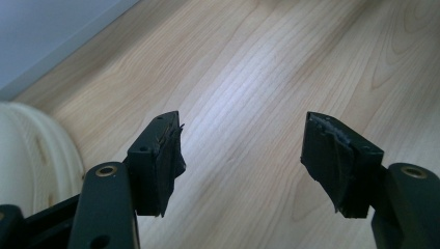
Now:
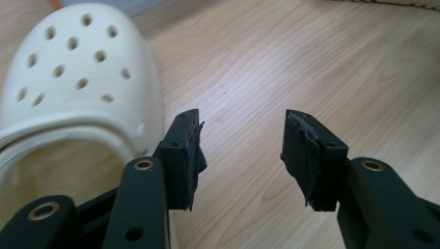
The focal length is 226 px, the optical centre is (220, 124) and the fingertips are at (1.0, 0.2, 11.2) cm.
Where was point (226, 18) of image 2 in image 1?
[161, 50]
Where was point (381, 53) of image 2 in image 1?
[367, 49]
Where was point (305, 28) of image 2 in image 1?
[263, 39]
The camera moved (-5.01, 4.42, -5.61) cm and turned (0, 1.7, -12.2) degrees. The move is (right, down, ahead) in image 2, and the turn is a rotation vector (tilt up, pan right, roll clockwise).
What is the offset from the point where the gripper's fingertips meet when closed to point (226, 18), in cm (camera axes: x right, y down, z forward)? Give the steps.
Match in image 1: (161, 50)
Lens distortion: small
Without the rotation = (161, 50) rotated by (0, -1.7, 12.2) degrees = (171, 38)
Disparity in x = 171 - 226 = -55 px
Pixels from centre = 171 - 220 = -49 px
Depth = (focal length * move right - pixels from centre * move ahead) / disparity = (226 * (-5.01) - (-49) * (-5.61)) / (-55) = (-1132.26 - 274.89) / (-55) = -1407.15 / (-55) = 25.6 cm
Right of the camera = (x - centre x) * depth / focal length = (226 - 220) * 25.6 / 226 = 0.7 cm
Down from the camera = (y - centre y) * depth / focal length = (18 - 124) * 25.6 / 226 = -12.0 cm
From the fingertips = (right, down, depth) - fingertips = (0.7, -12.0, 25.6) - (1.0, 0.2, 11.2) = (-0.3, -12.2, 14.4) cm
Between the fingers? no
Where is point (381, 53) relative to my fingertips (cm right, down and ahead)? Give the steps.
Match in image 1: (367, 49)
Lens distortion: small
Without the rotation = (367, 49) rotated by (0, -1.7, 12.2) degrees = (370, 82)
Disparity in y = 82 - 53 = 29 px
Pixels from centre = 82 - 124 = -42 px
Depth = (focal length * move down - pixels from centre * move ahead) / disparity = (226 * 4.42 - (-42) * (-5.61)) / 29 = (998.92 - 235.62) / 29 = 763.3 / 29 = 26.3 cm
Right of the camera ≈ 19.0 cm
Down from the camera ≈ -8.4 cm
From the fingertips = (right, down, depth) - fingertips = (19.0, -8.4, 26.3) - (1.0, 0.2, 11.2) = (18.0, -8.6, 15.1) cm
Between the fingers? no
